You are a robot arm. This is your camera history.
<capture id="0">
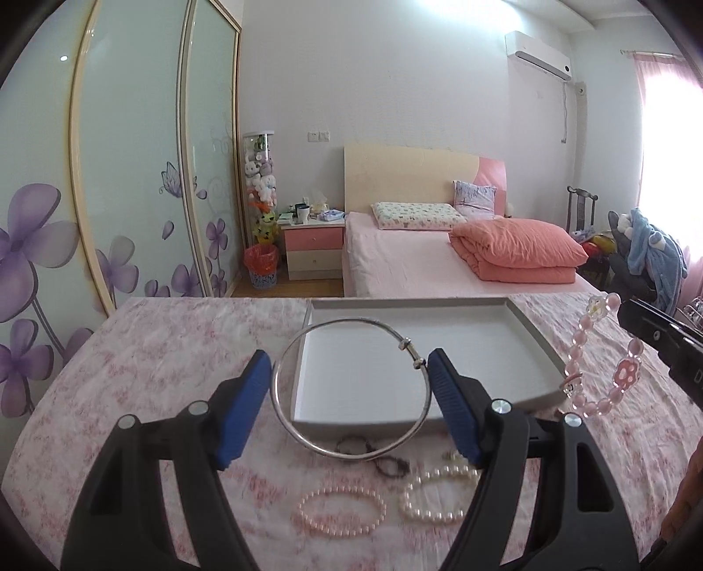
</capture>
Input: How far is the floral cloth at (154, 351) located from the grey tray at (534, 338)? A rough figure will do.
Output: 0.6 metres.
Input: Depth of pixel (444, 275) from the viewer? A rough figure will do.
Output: 1.2 metres.
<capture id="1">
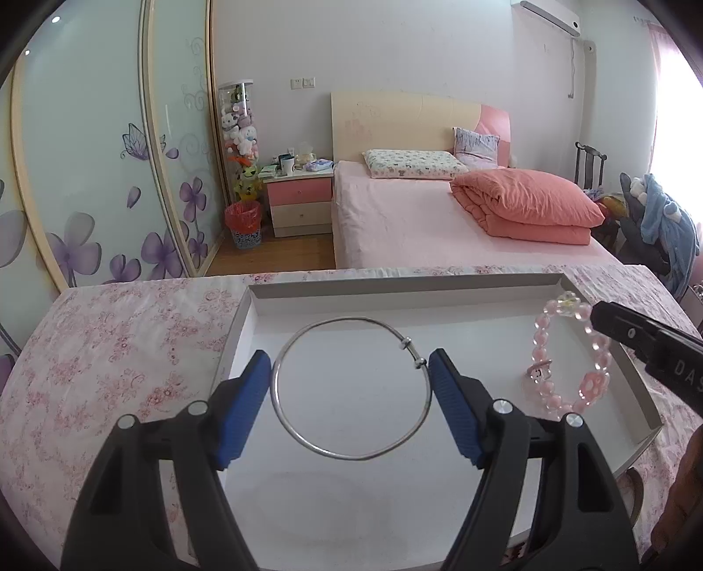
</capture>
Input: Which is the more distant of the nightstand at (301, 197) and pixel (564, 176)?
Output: Pixel (564, 176).
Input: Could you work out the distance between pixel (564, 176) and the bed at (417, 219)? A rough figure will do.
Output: 2.4 metres.
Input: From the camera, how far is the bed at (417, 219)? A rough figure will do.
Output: 1.1 metres.
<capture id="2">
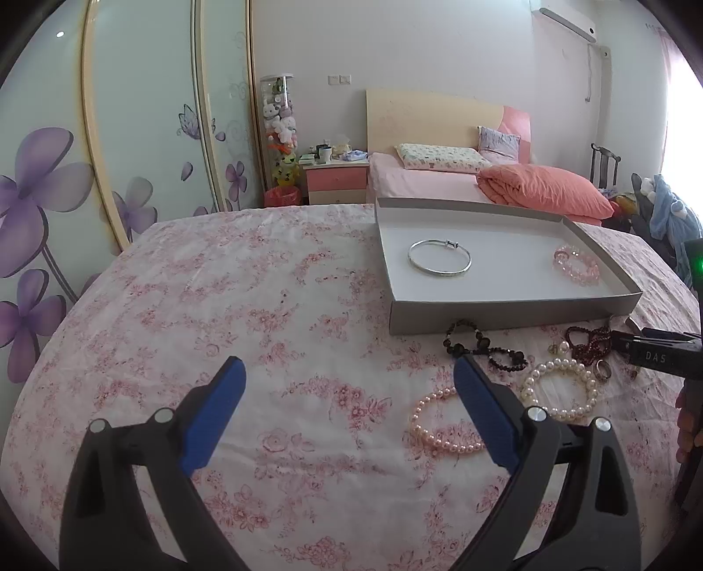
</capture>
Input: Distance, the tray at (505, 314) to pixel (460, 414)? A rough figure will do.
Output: 0.1 metres.
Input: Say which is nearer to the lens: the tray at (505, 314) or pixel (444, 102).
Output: The tray at (505, 314).
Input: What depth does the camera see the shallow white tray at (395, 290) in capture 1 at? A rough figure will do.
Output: 0.2 metres.
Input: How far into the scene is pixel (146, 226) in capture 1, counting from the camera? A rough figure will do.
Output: 1.0 metres.
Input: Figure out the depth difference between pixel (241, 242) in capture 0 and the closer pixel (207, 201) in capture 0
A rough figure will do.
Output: 0.7 metres.
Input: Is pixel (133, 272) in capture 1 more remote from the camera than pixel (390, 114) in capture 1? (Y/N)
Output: N.
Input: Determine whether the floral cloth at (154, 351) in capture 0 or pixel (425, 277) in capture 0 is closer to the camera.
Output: The floral cloth at (154, 351) in capture 0.
